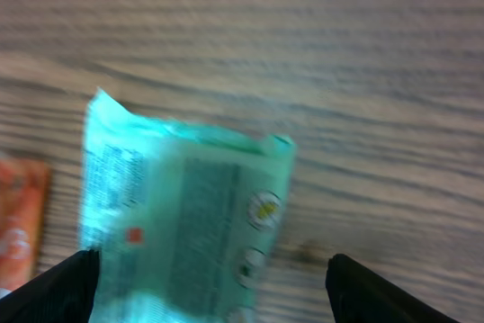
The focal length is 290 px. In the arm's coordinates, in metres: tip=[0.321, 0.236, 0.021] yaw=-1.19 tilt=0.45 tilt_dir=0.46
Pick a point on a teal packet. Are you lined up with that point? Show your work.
Teal packet: at (185, 224)
Where the gripper would land: (214, 262)
Error right in the picture ≈ -0.010 m
Error up in the picture ≈ 0.014 m
Picture right, in the arm's axes = (cos(yaw), sin(yaw)) = (cos(-1.19), sin(-1.19)) = (0.372, -0.928)
Picture up, in the arm's axes = (-sin(yaw), cos(yaw)) = (0.928, 0.372)
Move = error right × picture right + error up × picture up = -0.010 × (0.372, -0.928) + 0.014 × (0.928, 0.372) = (0.009, 0.014) m
Target = tip + move = (0.321, 0.236) + (0.009, 0.014) = (0.330, 0.250) m
Distance to move = √(0.009² + 0.014²) = 0.017 m
Lined up (within 0.02 m)? 0.017 < 0.02, so yes
